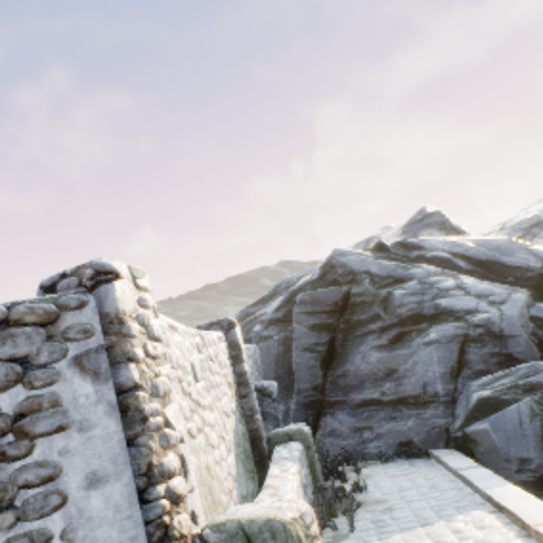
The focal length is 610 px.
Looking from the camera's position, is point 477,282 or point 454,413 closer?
point 454,413

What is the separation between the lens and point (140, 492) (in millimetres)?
4116

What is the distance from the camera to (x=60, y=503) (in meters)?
3.85

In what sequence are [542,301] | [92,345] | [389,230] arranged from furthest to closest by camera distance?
[389,230] > [542,301] > [92,345]

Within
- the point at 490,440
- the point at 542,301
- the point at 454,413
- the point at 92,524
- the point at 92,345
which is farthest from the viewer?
the point at 542,301

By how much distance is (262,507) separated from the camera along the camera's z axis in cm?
421

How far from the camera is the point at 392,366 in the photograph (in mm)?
12717

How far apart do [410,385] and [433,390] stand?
56cm

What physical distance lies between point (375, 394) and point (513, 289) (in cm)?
341

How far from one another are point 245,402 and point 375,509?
2.82 metres

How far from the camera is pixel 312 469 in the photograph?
9.58 meters

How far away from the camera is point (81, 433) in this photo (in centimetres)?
405

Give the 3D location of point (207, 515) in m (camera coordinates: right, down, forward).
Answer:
(-0.64, 2.40, 5.70)

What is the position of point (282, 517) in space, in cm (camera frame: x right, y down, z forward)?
(6, 165, 394)

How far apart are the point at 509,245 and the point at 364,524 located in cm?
912

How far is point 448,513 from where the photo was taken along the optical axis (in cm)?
741

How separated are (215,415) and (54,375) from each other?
147 inches

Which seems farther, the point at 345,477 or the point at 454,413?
the point at 454,413

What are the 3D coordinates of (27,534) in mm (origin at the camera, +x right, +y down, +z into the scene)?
(-1609, 1740, 3695)

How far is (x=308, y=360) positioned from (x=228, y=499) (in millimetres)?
7368

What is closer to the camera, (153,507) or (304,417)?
(153,507)

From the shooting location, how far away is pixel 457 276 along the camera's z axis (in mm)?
13660

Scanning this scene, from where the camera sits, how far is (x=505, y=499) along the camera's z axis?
23.1ft
